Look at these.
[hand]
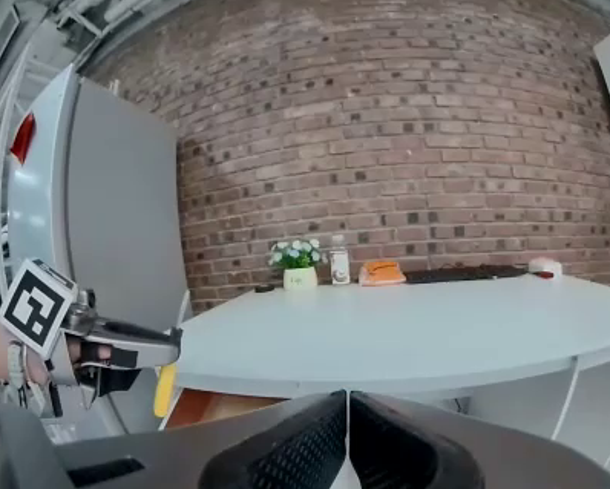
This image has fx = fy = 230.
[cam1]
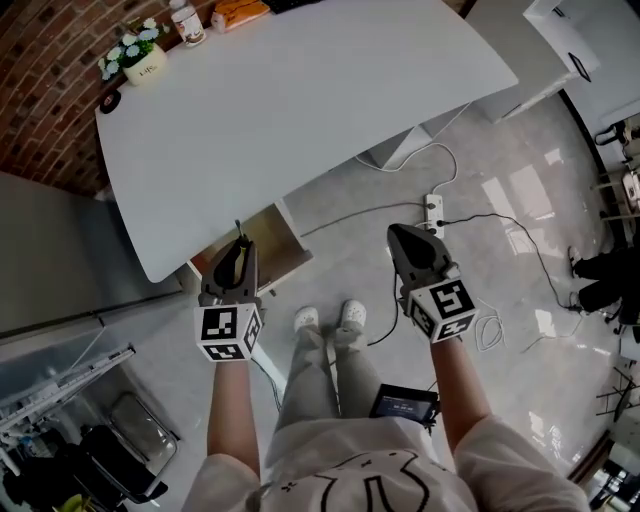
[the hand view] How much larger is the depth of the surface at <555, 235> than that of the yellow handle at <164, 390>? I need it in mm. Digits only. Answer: 394
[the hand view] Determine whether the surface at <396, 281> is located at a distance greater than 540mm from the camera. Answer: yes
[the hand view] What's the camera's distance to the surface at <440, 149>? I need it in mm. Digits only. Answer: 770
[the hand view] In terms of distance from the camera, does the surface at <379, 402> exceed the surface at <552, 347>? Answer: no
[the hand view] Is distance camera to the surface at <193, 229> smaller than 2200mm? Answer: yes
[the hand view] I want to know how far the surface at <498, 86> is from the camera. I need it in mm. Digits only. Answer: 687
